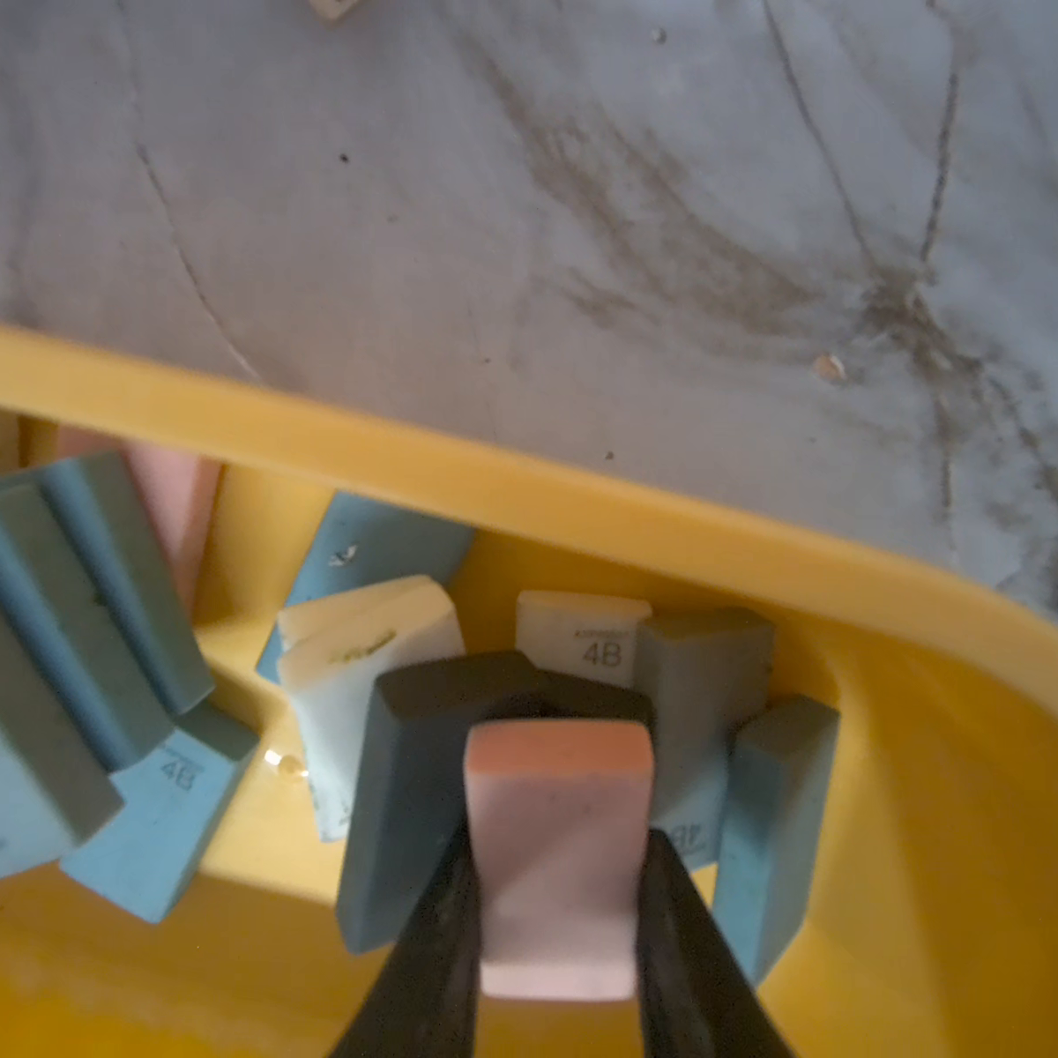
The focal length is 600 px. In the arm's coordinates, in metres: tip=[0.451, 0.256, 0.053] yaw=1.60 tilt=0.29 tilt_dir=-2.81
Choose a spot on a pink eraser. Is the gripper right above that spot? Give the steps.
Pink eraser: pixel (557, 853)
Where the gripper would land: (565, 865)
Gap right in the picture ~ 0.000 m
Gap up in the picture ~ 0.010 m
Picture right, in the arm's axes = (cos(yaw), sin(yaw)) = (cos(1.60), sin(1.60)) = (-0.029, 1.000)
Picture up, in the arm's axes = (-sin(yaw), cos(yaw)) = (-1.000, -0.029)
Move = gap right * picture right + gap up * picture up = 0.000 * (-0.029, 1.000) + 0.010 * (-1.000, -0.029) = (-0.010, 0.000) m
Target = tip + move = (0.451, 0.256) + (-0.010, 0.000) = (0.441, 0.256) m
Distance to move = sqrt((-0.010)**2 + 0.000**2) = 0.010 m
Lined up (within 0.02 m)? 0.010 < 0.02, so yes
